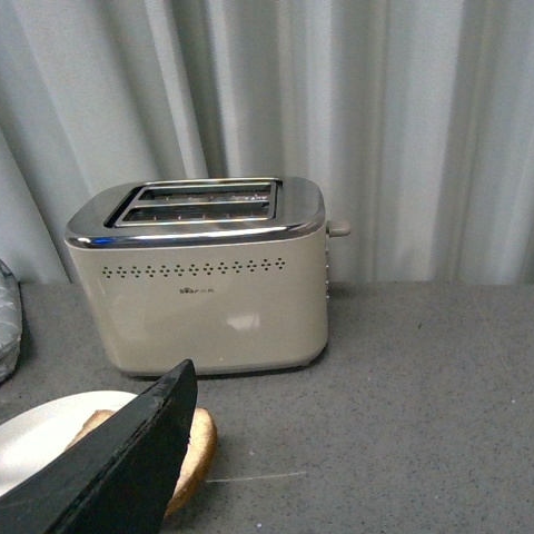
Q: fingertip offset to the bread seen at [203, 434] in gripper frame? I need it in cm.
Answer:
11.5 centimetres to the left, then 22.6 centimetres down, then 17.0 centimetres forward
